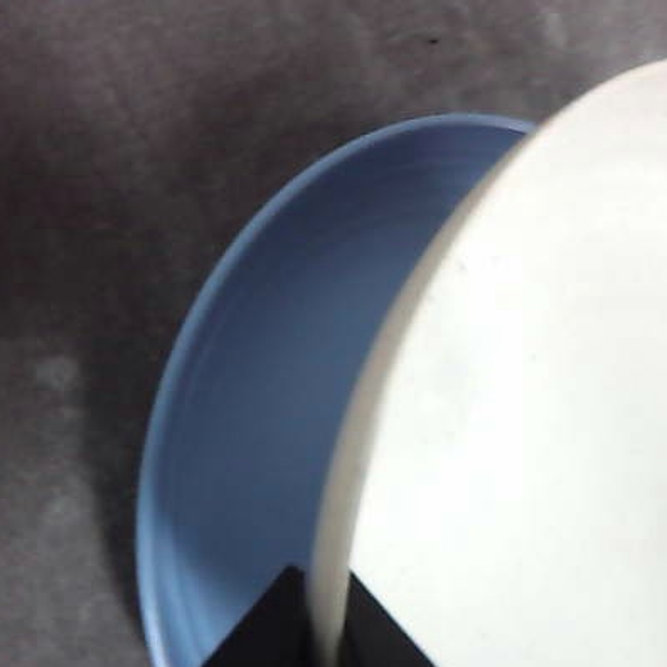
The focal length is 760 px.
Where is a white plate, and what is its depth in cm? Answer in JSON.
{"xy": [585, 489], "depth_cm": 17.5}
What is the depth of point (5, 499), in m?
0.169
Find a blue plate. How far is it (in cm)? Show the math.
Pixel: (282, 324)
Opposite edges: (146, 637), (411, 119)
Size in pixels = sqrt((411 - 146)^2 + (637 - 119)^2) = 582 px
Physical size ≈ 13.7 cm
Distance = focal length * physical size / size in pixels = 760 * 13.7 / 582 = 17.9 cm
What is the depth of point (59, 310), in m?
0.173
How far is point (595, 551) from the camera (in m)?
0.179
